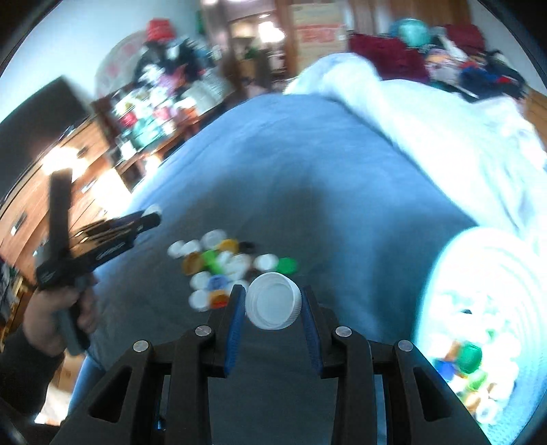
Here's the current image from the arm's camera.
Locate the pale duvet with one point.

(427,119)

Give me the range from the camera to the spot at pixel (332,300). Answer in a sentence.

The spot at pixel (332,300) is at a depth of 265mm.

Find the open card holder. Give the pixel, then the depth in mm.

The camera can't see the open card holder from here.

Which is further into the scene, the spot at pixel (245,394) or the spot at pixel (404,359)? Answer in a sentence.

Comparing the spot at pixel (404,359) and the spot at pixel (245,394), the more distant object is the spot at pixel (245,394).

